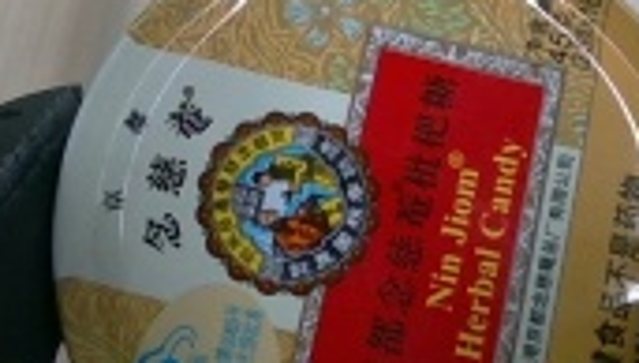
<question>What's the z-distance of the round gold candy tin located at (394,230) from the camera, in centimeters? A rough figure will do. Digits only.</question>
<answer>8</answer>
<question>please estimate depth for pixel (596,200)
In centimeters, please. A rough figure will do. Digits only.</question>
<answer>8</answer>
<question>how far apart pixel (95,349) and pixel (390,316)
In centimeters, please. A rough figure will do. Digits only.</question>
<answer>3</answer>
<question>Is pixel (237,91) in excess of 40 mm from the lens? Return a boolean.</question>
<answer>true</answer>
